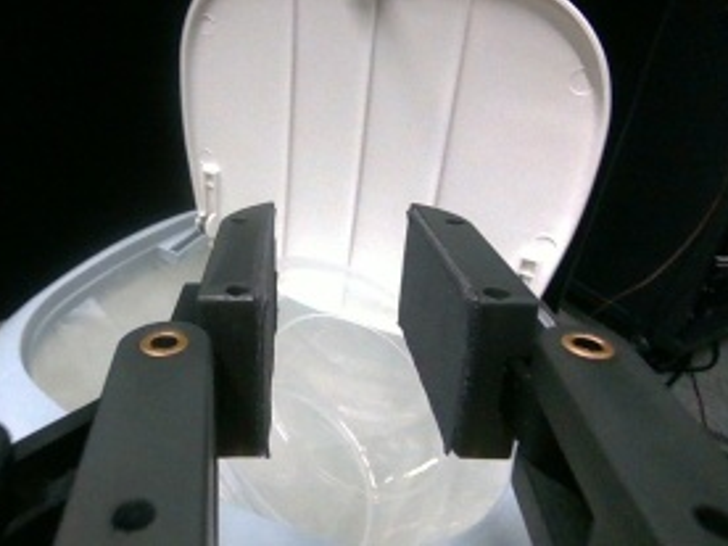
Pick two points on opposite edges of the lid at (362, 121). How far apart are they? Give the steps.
Real span: about 16.9 cm
Endpoints: (185, 121), (607, 121)
Span in pixels = 607 - 185 = 422 px
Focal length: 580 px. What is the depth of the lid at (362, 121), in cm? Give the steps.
Distance = focal length * real span / span in pixels = 580 * 16.9 / 422 = 23.2 cm
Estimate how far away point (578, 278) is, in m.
1.486
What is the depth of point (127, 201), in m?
1.213
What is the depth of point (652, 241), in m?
1.318
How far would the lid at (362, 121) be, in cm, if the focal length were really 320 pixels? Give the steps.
Distance = focal length * real span / span in pixels = 320 * 16.9 / 422 = 12.8 cm
